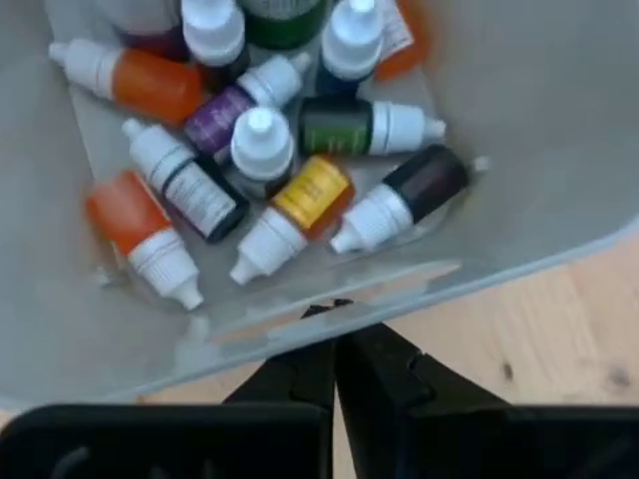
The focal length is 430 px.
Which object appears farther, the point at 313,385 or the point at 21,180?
the point at 21,180

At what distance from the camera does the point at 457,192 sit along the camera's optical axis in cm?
14.5

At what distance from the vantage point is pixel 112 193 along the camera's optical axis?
5.29 inches

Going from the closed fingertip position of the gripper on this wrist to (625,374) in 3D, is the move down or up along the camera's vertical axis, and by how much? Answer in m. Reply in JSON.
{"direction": "down", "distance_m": 0.030}

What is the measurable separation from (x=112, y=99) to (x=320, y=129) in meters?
0.072

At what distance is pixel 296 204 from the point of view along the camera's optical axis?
0.135m

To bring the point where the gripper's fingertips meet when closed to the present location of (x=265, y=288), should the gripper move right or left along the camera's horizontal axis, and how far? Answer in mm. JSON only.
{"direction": "left", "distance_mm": 22}

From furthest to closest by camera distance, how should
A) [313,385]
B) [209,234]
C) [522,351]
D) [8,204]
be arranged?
[522,351], [209,234], [8,204], [313,385]

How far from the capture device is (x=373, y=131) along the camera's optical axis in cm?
14.1

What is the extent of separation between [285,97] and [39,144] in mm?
77

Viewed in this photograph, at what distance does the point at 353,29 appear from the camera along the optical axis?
11.9 cm

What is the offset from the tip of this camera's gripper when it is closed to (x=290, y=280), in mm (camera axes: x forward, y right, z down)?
(40, -14, -5)

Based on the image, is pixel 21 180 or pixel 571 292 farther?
pixel 571 292

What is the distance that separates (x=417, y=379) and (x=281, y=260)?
0.079m

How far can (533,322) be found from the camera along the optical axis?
0.160m

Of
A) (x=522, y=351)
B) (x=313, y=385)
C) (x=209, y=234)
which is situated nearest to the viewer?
(x=313, y=385)

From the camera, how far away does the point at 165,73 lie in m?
0.138

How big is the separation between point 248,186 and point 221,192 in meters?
0.012

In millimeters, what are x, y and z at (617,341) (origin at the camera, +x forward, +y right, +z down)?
(162, 108, 37)

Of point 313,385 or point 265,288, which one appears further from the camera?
point 265,288

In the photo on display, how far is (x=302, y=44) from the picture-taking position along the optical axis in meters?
0.153

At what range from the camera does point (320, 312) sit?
0.099 metres

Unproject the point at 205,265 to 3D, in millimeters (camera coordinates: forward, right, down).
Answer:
(147, -40, 9)

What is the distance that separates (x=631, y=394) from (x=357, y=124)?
13.9cm

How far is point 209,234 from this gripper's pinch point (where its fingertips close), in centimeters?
5.1

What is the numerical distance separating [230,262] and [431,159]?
0.075 metres

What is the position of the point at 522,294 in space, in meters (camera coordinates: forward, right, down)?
(0.160, 0.073, 0.020)
